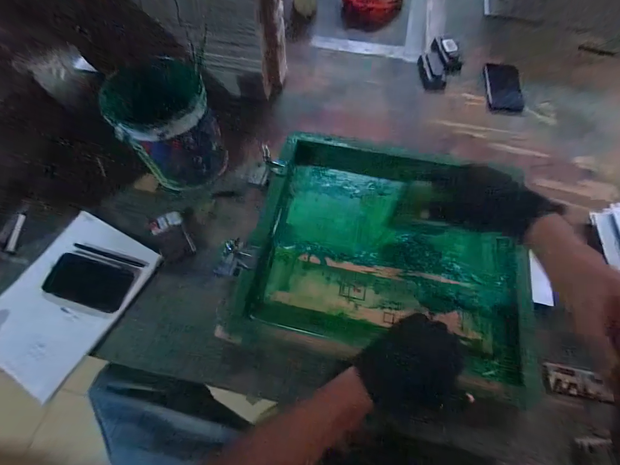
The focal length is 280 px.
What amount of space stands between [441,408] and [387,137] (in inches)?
19.45

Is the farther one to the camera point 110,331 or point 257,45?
point 257,45

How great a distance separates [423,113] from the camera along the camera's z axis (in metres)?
0.631

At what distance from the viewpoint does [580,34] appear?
2.248 feet

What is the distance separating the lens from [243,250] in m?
0.478

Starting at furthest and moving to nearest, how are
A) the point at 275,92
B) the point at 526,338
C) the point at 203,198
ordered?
the point at 275,92
the point at 203,198
the point at 526,338

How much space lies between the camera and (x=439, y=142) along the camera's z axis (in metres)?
0.586

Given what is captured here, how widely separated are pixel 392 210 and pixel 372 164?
0.333 ft

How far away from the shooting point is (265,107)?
599 mm

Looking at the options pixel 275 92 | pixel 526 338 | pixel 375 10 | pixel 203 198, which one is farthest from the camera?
pixel 375 10

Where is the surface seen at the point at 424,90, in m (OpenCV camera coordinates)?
(0.278, -0.344, 0.678)

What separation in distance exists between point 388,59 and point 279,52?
0.987 ft

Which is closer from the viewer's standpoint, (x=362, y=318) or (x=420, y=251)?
(x=362, y=318)

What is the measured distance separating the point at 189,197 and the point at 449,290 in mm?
488

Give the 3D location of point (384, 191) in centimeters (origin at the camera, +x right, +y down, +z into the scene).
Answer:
(14.2, -7.8, 52.9)

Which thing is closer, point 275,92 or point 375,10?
point 275,92

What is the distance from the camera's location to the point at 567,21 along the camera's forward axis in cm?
69.2

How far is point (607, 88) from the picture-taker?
664 mm

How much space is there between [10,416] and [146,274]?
24.6 cm

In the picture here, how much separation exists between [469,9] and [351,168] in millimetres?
676

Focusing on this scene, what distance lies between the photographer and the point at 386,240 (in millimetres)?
494

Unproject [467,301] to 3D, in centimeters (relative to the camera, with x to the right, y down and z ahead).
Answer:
(25.3, 11.1, 44.9)

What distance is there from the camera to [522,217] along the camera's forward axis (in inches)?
19.17
